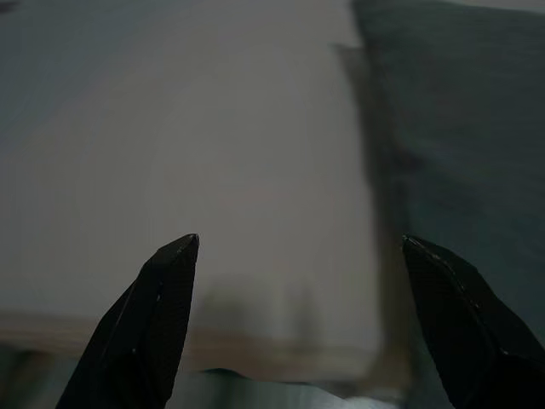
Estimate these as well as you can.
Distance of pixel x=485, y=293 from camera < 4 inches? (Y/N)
Y.
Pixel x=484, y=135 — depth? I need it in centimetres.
23.7 centimetres.
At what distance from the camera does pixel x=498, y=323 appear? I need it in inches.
2.8 inches.
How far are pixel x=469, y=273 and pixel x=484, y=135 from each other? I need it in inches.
7.5 inches.
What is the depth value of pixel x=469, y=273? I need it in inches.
3.3 inches.
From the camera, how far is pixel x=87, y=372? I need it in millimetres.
62 millimetres.
